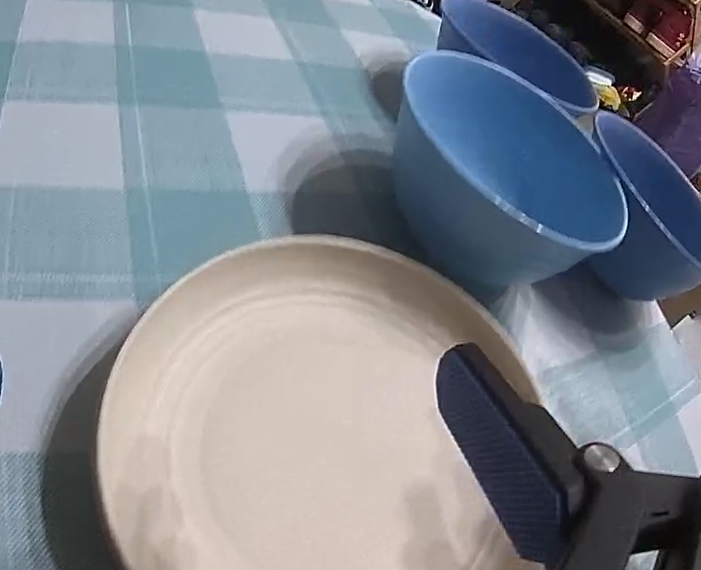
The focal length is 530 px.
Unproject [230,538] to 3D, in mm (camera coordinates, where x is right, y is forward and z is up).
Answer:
(-46, 215, -117)

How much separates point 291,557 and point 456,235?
0.661ft

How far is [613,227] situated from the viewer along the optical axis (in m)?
0.334

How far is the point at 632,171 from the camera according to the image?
484 mm

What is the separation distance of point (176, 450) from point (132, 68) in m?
0.308

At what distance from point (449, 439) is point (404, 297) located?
0.088 m

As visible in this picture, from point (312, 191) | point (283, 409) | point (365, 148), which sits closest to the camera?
point (283, 409)

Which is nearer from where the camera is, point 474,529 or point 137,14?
point 474,529

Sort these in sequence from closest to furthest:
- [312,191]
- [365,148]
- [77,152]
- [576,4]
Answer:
[77,152] → [312,191] → [365,148] → [576,4]

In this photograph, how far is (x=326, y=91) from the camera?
45.6 cm

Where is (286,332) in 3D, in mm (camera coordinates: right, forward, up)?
(-34, 281, -26)

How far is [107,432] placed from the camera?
0.192 meters

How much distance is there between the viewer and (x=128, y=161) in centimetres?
31.5

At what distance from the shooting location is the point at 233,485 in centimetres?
22.9

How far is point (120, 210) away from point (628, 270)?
0.389 meters

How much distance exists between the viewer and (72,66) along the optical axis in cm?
34.2

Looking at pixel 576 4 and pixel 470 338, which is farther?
pixel 576 4

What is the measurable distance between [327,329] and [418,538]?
5.02 inches

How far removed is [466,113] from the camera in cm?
40.5

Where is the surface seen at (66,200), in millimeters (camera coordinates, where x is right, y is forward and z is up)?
(-169, 277, 48)

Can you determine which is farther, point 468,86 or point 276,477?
point 468,86

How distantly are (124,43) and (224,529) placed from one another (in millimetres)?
387

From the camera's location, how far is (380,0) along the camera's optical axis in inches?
25.75
